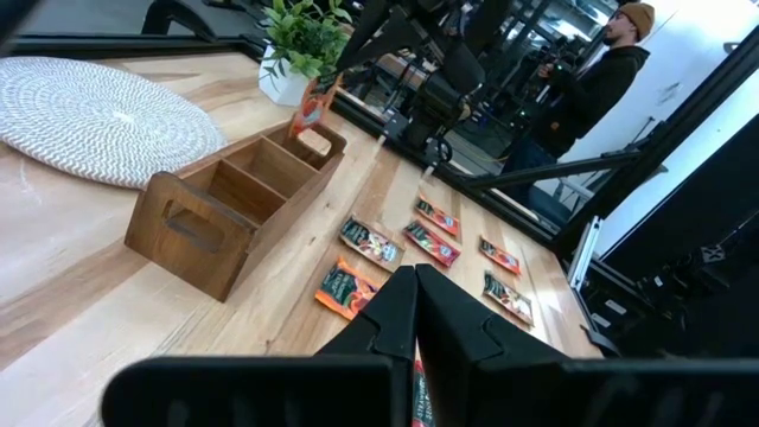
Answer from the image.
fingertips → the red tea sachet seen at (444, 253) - 403 mm
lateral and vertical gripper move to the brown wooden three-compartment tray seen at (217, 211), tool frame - Left 113 mm, down 23 mm
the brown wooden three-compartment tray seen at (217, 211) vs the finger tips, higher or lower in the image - Higher
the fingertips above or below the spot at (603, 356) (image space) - Above
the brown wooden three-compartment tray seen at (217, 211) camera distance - 239 mm
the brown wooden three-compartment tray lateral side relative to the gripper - Left
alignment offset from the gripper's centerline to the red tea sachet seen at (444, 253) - Right 70 mm, down 161 mm
